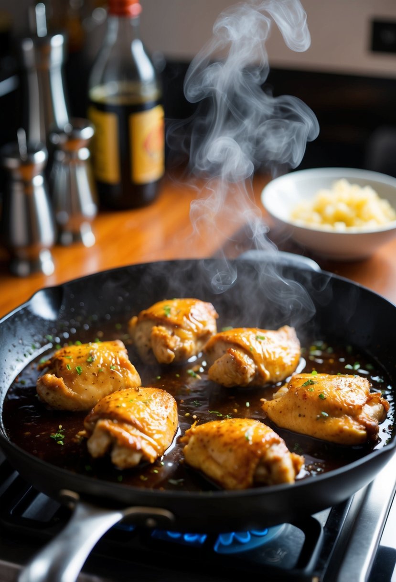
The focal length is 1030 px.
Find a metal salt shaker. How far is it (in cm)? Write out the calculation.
Pixel: (42, 78)
Endpoints: (41, 2), (47, 145)
Span in the image = √((47 - 41)² + (145 - 2)²) = 143 px
Physical span ≈ 15.1 cm
Distance = focal length × physical span / span in the image = 1030 × 15.1 / 143 = 108.8 cm
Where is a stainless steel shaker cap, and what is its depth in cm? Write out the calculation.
Pixel: (72, 135)
Endpoints: (50, 142), (93, 127)
Span in the image = √((93 - 50)² + (142 - 127)²) = 46 px
Physical span ≈ 4.6 cm
Distance = focal length × physical span / span in the image = 1030 × 4.6 / 46 = 103.0 cm
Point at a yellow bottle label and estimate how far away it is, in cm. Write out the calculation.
Pixel: (147, 145)
Endpoints: (144, 183), (148, 109)
Span in the image = √((148 - 144)² + (183 - 109)²) = 74 px
Physical span ≈ 7.9 cm
Distance = focal length × physical span / span in the image = 1030 × 7.9 / 74 = 110.0 cm
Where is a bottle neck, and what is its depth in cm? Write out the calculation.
Pixel: (123, 27)
Endpoints: (107, 27), (139, 28)
Span in the image = √((139 - 107)² + (28 - 27)²) = 32 px
Physical span ≈ 3.3 cm
Distance = focal length × physical span / span in the image = 1030 × 3.3 / 32 = 106.2 cm
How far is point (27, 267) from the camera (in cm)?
101.8
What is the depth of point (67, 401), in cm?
79.5
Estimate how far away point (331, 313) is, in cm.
89.2
